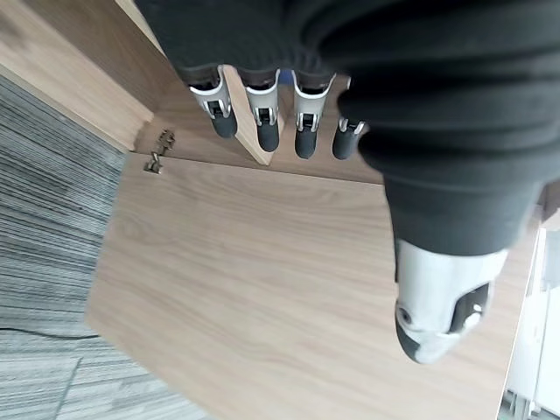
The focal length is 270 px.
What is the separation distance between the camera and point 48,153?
0.576 meters

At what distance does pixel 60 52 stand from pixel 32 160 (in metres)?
0.219

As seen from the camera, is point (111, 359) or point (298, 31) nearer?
point (298, 31)

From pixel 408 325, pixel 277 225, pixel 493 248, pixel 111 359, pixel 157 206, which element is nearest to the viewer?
pixel 493 248

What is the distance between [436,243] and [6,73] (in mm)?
689

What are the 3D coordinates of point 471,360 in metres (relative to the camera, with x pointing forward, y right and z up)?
(0.316, 0.212, -0.155)

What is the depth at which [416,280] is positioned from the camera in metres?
0.075

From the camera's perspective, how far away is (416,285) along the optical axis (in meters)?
0.076

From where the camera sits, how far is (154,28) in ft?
0.254

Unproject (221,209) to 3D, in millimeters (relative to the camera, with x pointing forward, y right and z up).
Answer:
(488, -117, 29)

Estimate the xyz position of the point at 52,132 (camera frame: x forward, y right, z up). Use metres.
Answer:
(0.574, -0.492, 0.196)

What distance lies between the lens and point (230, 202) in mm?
484

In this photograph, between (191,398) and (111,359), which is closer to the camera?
(191,398)

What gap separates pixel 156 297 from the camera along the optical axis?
0.515m

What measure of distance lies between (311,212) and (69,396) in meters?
0.816

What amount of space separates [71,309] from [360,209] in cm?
73.1

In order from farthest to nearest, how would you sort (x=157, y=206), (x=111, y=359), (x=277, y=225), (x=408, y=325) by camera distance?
1. (x=111, y=359)
2. (x=157, y=206)
3. (x=277, y=225)
4. (x=408, y=325)

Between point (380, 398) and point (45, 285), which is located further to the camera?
point (45, 285)

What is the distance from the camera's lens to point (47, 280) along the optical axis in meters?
0.619

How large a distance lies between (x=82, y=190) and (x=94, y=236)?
0.119 metres

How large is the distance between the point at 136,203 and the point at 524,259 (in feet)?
2.130

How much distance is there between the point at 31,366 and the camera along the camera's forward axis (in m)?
0.620

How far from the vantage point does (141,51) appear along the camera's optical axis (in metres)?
0.621
